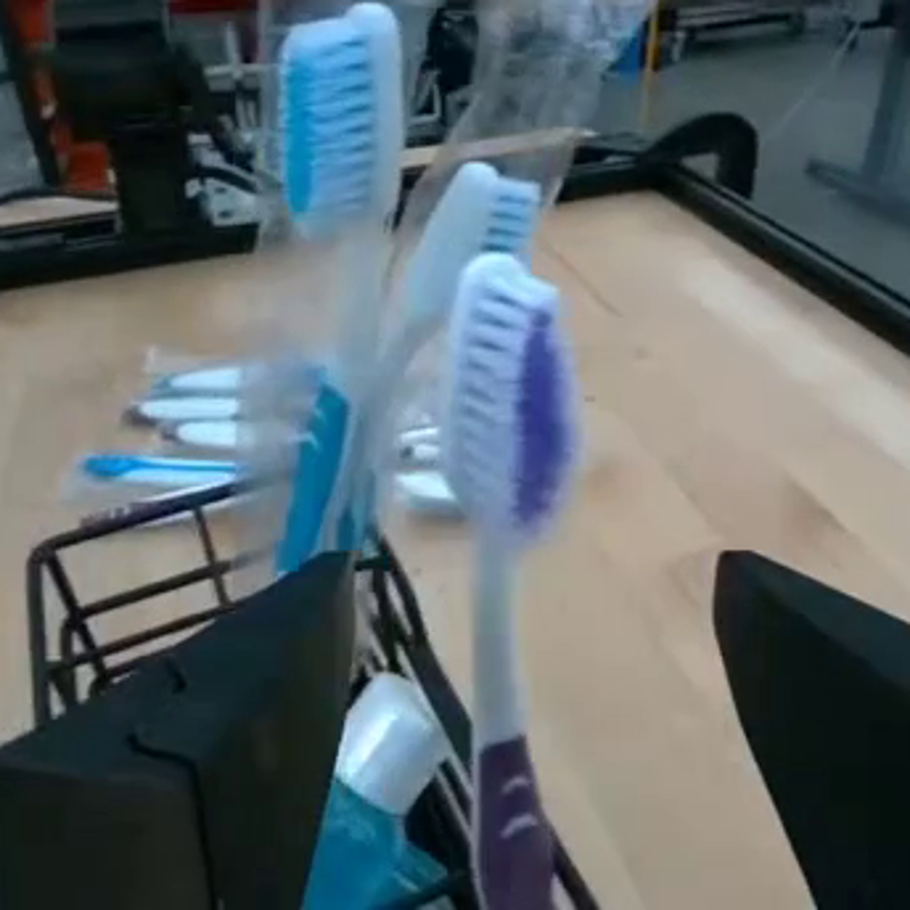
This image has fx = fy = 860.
* **Fingers up or down in cam image for the blue-bristled toothbrush at pixel (345,93):** up
* **jaw tips to the blue-bristled toothbrush at pixel (345,93) forward along the tool axis:** 28 millimeters
* **side shift to align with the blue-bristled toothbrush at pixel (345,93):** 25 millimeters to the left
